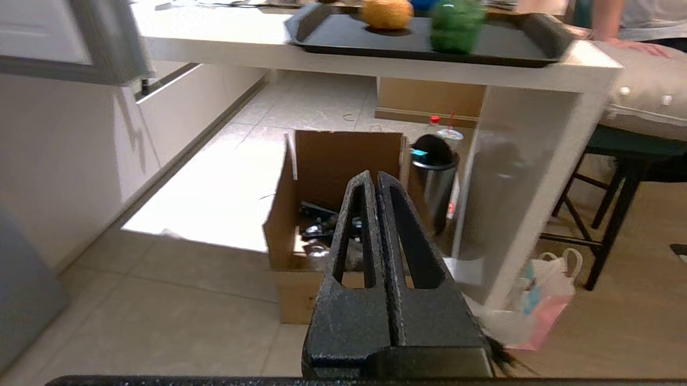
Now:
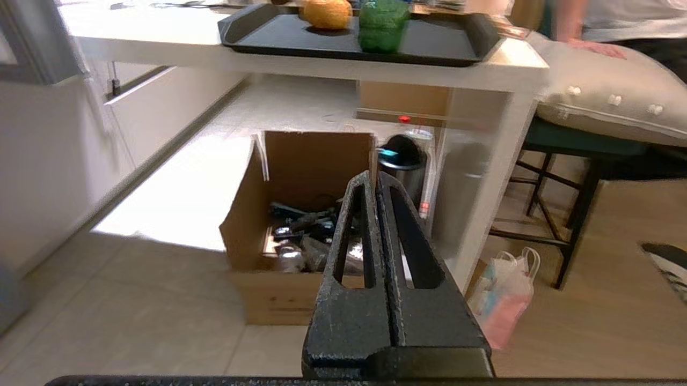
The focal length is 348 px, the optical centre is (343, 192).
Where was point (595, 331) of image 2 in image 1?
[629, 332]
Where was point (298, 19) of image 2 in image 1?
[352, 19]
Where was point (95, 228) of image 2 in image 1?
[124, 226]
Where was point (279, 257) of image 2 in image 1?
[309, 256]
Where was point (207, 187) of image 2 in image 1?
[232, 186]
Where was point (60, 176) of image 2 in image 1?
[94, 174]
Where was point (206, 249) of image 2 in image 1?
[236, 248]
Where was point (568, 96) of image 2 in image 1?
[617, 96]
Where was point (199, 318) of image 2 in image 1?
[233, 316]
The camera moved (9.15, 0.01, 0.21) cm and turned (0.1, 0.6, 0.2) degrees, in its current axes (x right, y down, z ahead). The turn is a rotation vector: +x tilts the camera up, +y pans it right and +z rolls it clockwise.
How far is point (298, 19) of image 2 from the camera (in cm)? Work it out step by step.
Same point in image 1: (352, 19)
Lens distortion: small
Corrected for the turn = (352, 19) rotated by (-0.1, -0.6, -0.2) degrees = (348, 20)
Parallax in x = 348 − 298 = 50 px
Pixels from centre = 348 − 343 = 5 px
Depth = (focal length × move right − pixels from centre × move ahead) / parallax = (348 × 9.15 − 5 × 0.21) / 50 = (3184.2 − 1.05) / 50 = 3183.15 / 50 = 63.7 cm
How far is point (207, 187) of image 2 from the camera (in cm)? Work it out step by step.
Same point in image 1: (232, 186)
Lens distortion: small
Corrected for the turn = (232, 186) rotated by (-0.1, -0.6, -0.2) degrees = (228, 187)
Parallax in x = 228 − 207 = 21 px
Pixels from centre = 228 − 343 = -115 px
Depth = (focal length × move right − pixels from centre × move ahead) / parallax = (348 × 9.15 − (-115) × 0.21) / 21 = (3184.2 − (-24.15)) / 21 = 3208.35 / 21 = 152.8 cm
